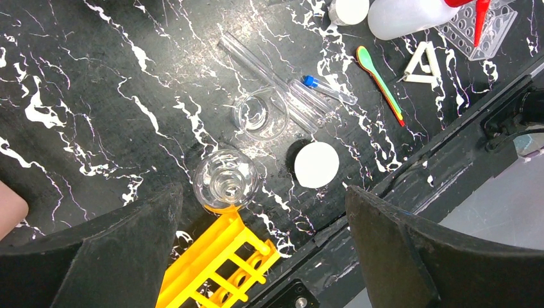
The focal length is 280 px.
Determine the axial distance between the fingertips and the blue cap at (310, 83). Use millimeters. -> Looks like 231 mm.
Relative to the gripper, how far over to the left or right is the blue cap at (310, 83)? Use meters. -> For the blue cap at (310, 83): 0.061 m to the right.
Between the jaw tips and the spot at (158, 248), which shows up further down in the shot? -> In the shot, the spot at (158, 248) appears further down.
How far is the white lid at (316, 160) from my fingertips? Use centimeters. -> I estimate 24.4 cm.
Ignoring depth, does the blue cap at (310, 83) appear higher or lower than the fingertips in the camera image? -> In the camera image, the blue cap at (310, 83) appears higher than the fingertips.
